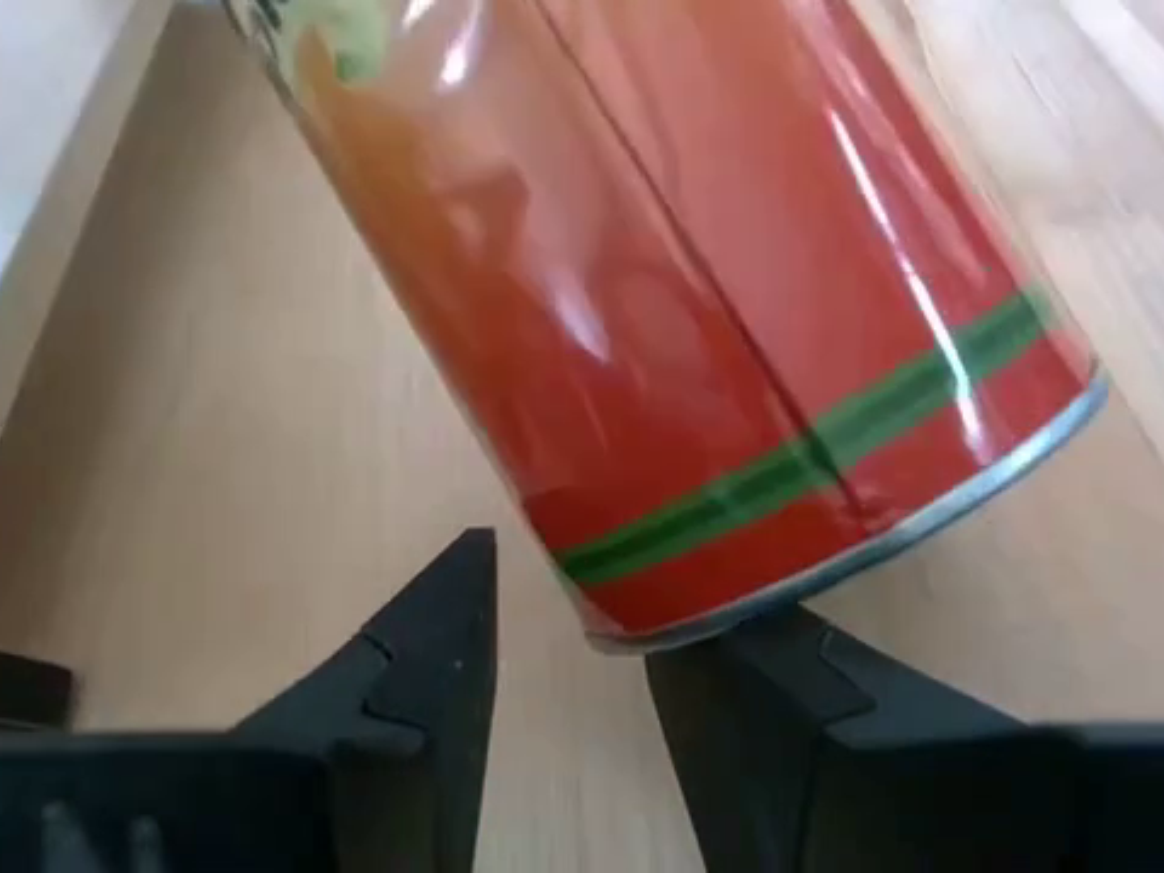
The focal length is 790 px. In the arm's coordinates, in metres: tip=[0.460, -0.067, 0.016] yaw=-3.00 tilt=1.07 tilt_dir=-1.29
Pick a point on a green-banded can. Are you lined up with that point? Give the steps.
Green-banded can: at (750, 289)
Where the gripper would land if lowered vertically: (584, 565)
Offset right in the picture ~ 0.023 m
Offset up in the picture ~ -0.002 m
Picture right, in the arm's axes = (cos(yaw), sin(yaw)) = (cos(-3.00), sin(-3.00)) = (-0.990, -0.141)
Picture up, in the arm's axes = (-sin(yaw), cos(yaw)) = (0.141, -0.990)
Move = offset right * picture right + offset up * picture up = 0.023 * (-0.990, -0.141) + (-0.002) * (0.141, -0.990) = (-0.023, -0.001) m
Target = tip + move = (0.460, -0.067) + (-0.023, -0.001) = (0.437, -0.068) m
Length of the move = sqrt((-0.023)**2 + (-0.001)**2) = 0.023 m
Lined up (within 0.02 m)? 0.023 >= 0.02, so no
